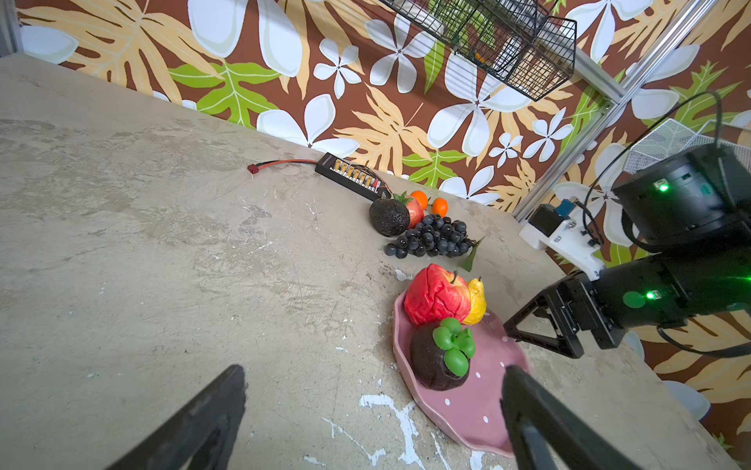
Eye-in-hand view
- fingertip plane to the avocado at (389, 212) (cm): 32.5
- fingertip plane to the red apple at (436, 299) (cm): 16.4
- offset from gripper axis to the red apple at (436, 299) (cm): 6.9 right, 10.4 down
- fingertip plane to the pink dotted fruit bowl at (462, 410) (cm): 10.1
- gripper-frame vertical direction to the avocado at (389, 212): down
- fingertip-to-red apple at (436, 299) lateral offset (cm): 6.9 right
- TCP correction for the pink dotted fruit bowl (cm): 9.1 right, 18.5 down
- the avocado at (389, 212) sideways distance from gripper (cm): 2.6 right
